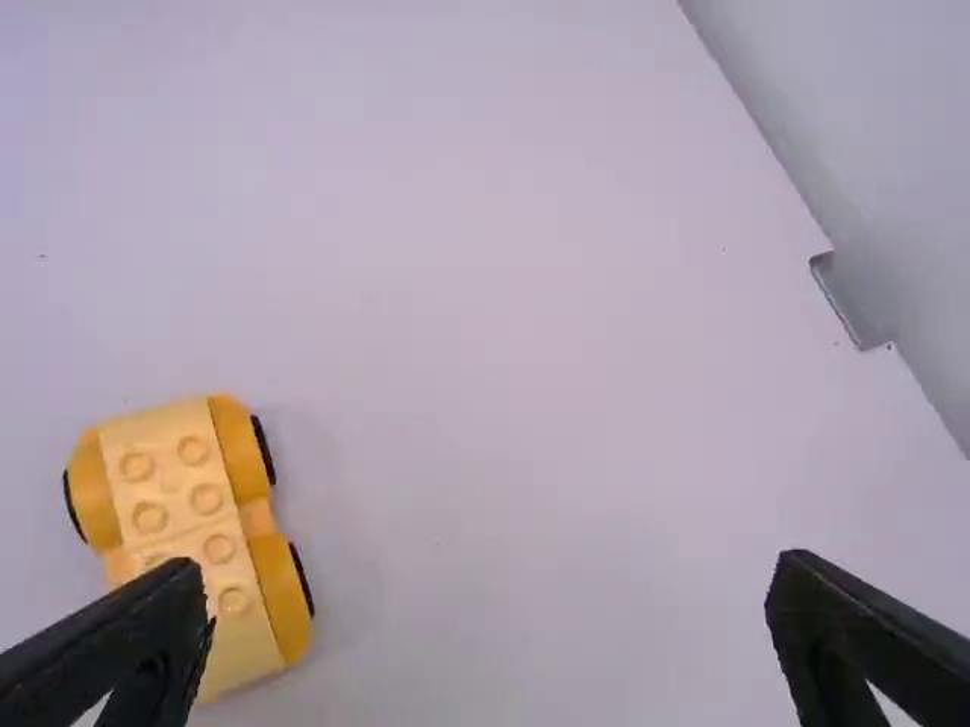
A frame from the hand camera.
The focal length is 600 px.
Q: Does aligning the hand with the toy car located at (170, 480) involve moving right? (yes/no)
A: No
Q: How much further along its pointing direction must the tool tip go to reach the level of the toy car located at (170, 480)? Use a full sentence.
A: The toy car located at (170, 480) lies ahead of the gripper tips, along the gripper axis, by 7.6 centimeters.
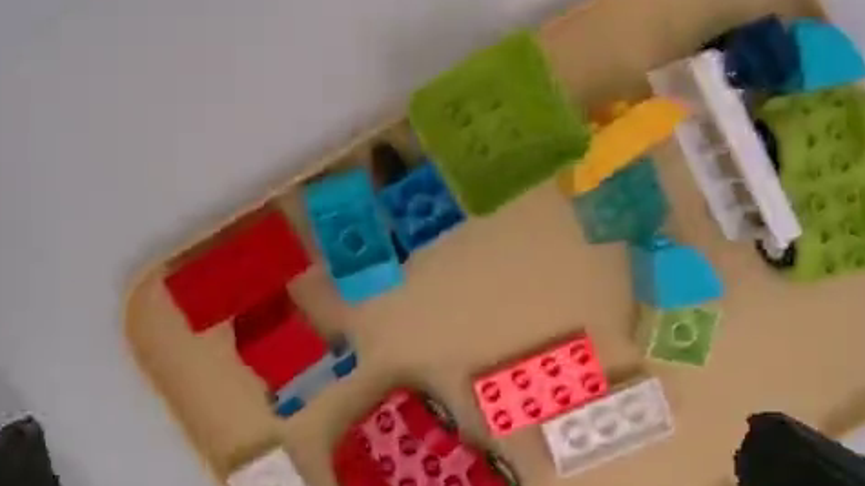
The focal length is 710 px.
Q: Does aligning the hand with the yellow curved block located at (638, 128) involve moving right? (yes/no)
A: Yes
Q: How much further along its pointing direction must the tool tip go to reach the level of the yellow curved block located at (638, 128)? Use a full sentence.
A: The yellow curved block located at (638, 128) lies ahead of the gripper tips, along the gripper axis, by 24.4 centimeters.
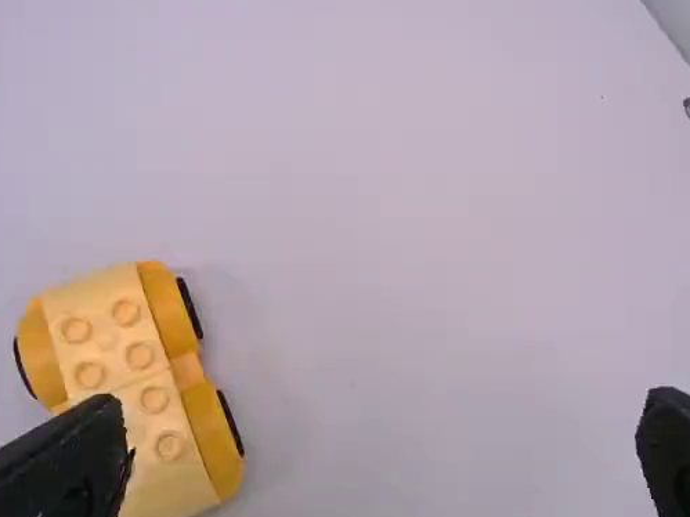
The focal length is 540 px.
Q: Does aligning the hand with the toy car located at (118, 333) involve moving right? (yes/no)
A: No
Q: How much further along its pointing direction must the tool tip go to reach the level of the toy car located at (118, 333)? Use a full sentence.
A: The toy car located at (118, 333) lies ahead of the gripper tips, along the gripper axis, by 7.8 centimeters.
